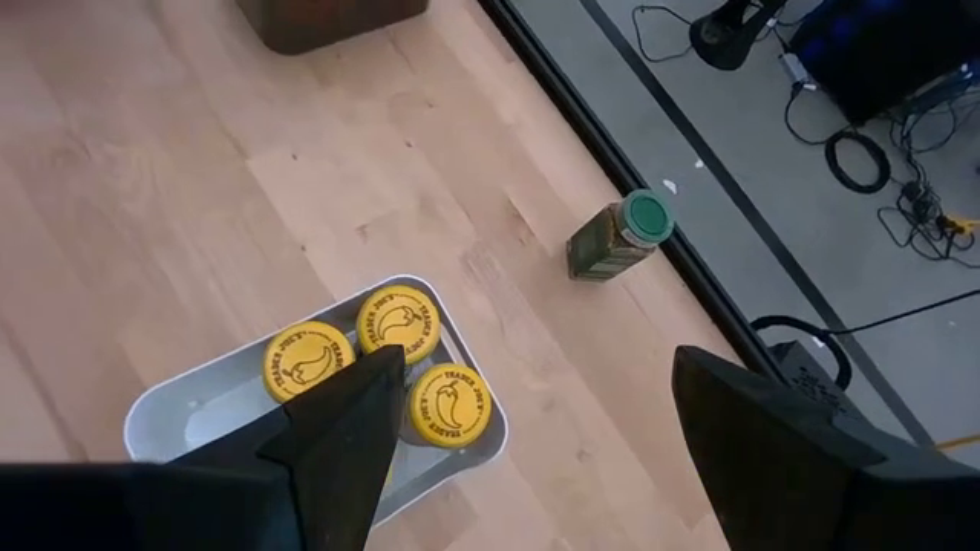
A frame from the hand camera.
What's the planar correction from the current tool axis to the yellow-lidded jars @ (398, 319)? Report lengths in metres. left 0.067 metres; down 0.070 metres
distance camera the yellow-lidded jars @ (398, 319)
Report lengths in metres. around 0.297 metres
